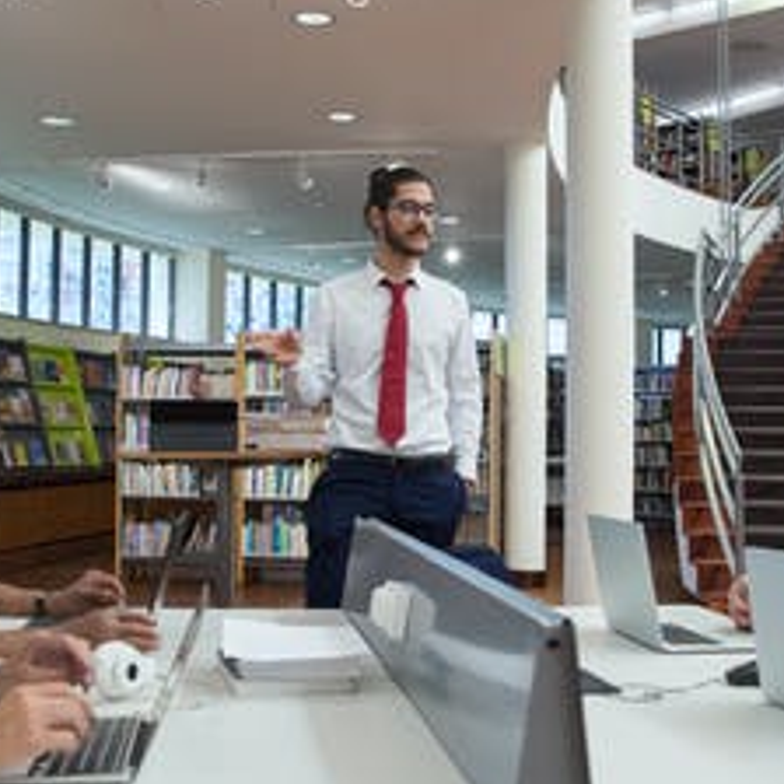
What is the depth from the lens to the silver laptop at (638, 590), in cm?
216.9
